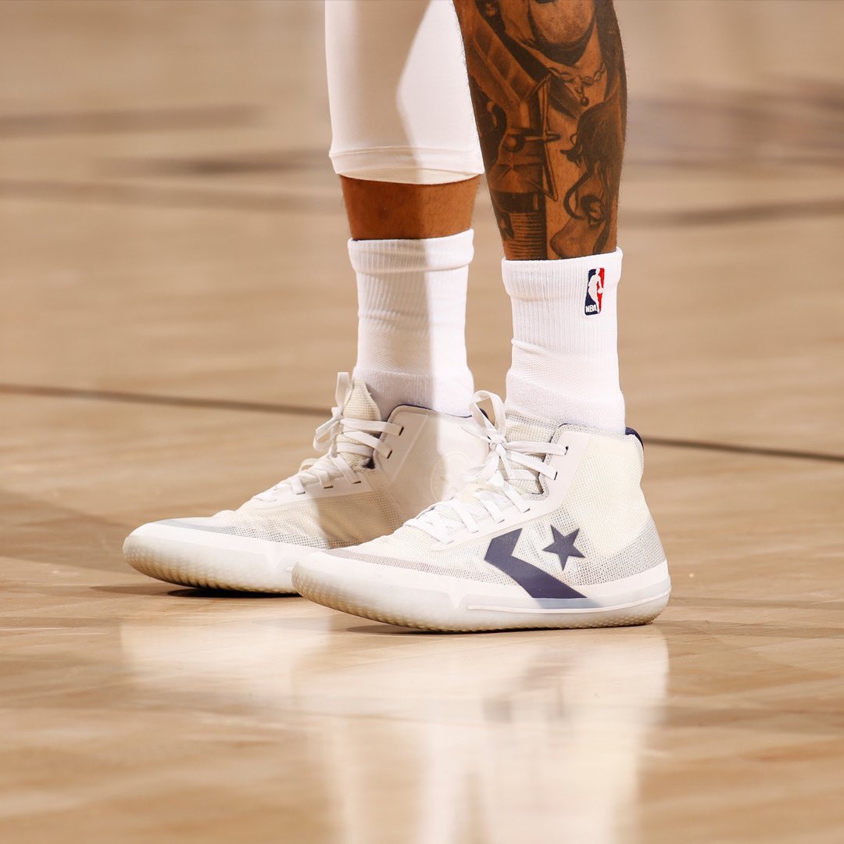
The length of the rubber outsole at column 457, row 613 is what?
0.9 feet.

What is the longest dimension of the basketball shoe at column 513, row 541?
1.0 feet.

What is the real-world size of the mesh upper at column 581, row 512 at its longest?
0.8 feet.

How broad is the white crew sock at column 414, row 322?
0.3 feet.

How far from the camera would you say the white crew sock at column 414, row 322 is?
8.4 feet.

